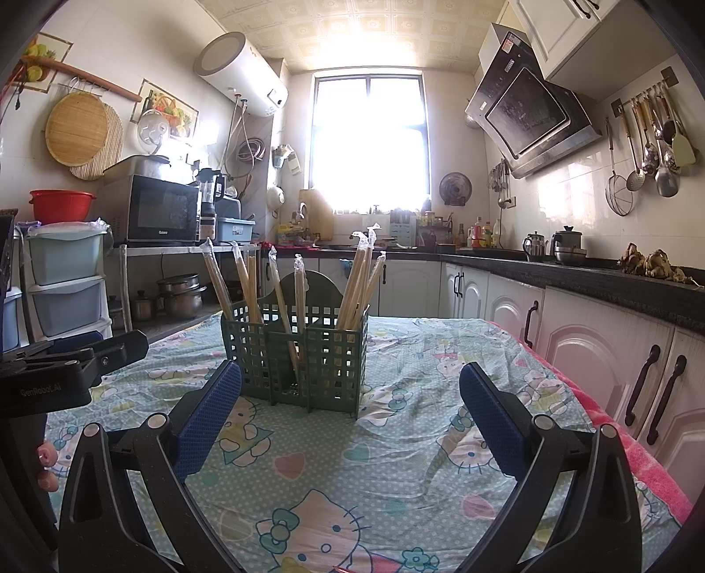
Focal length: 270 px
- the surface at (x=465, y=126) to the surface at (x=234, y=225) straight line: 2187 millimetres.
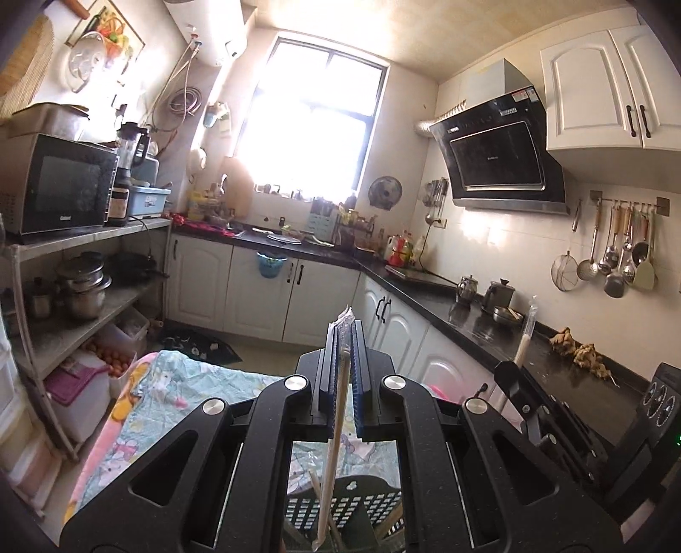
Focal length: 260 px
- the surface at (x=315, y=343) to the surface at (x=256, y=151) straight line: 1598 millimetres.
